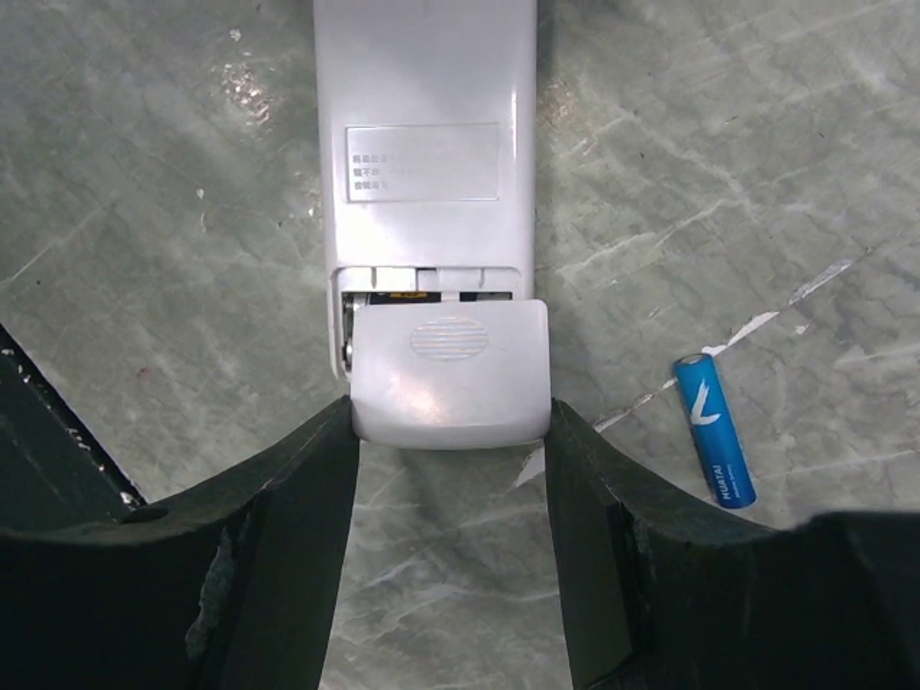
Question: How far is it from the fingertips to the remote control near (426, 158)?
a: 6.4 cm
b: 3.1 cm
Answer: a: 6.4 cm

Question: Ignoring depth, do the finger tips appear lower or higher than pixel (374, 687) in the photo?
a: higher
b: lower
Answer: a: higher

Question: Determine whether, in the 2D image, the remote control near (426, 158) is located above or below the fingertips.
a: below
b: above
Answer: b: above

